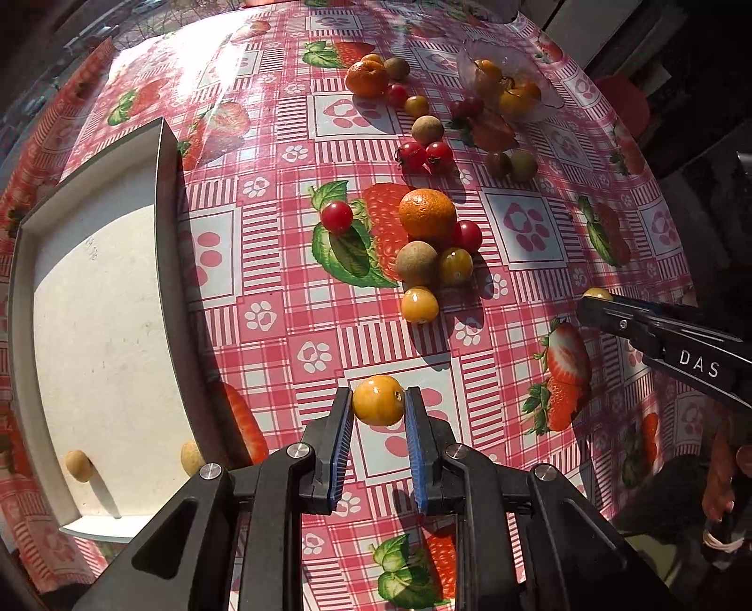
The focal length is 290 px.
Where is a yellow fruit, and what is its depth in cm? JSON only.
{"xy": [379, 397], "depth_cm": 11.0}
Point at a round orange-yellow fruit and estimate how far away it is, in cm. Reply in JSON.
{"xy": [426, 211], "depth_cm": 15.7}
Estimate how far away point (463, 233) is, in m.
0.173
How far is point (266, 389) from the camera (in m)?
0.157
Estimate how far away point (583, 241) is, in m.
0.218
